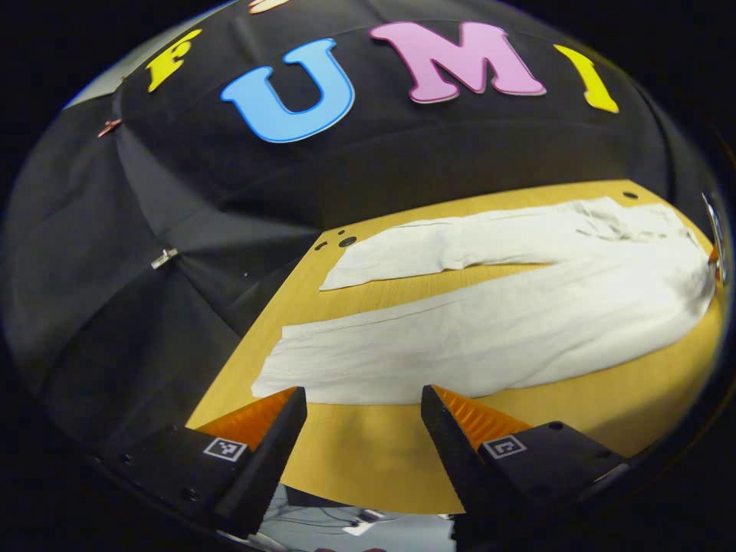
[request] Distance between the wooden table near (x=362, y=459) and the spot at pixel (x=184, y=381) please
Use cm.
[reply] 80.0
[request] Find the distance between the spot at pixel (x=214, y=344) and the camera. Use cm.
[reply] 72.4
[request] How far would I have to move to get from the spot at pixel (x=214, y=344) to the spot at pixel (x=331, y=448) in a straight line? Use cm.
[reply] 73.7
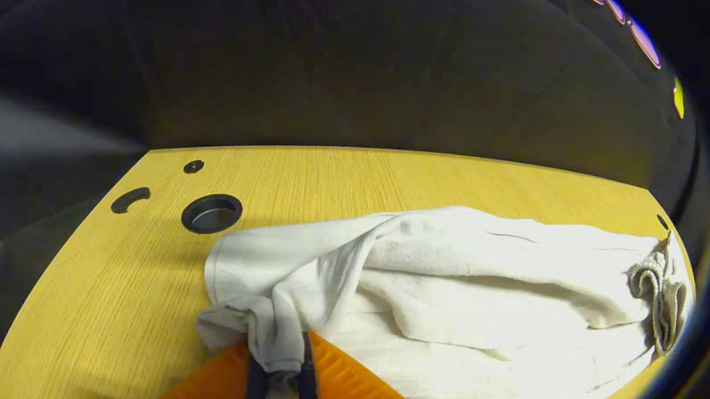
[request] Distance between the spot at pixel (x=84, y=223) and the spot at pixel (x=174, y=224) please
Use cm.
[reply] 10.4
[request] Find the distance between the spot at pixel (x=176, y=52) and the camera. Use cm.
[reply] 18.7
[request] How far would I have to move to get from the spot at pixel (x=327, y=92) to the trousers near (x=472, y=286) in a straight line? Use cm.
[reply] 22.4
